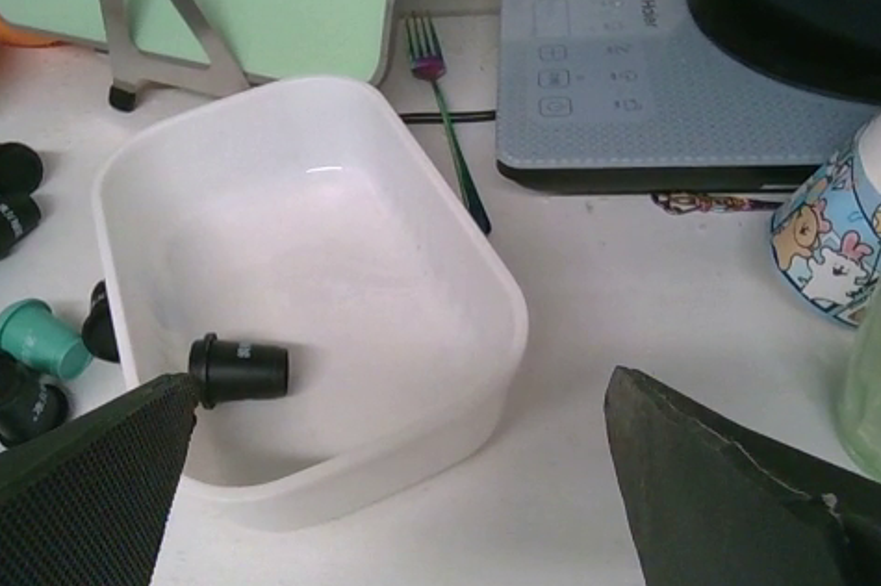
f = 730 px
> With col = int(2 * x / width), which index would the green cup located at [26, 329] get, column 0 or column 1? Return JSON.
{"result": "column 0"}
> If this photo were printed mirror-reversed across a two-page spread, which page would the green cup be on, right or left? Return JSON.
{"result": "right"}
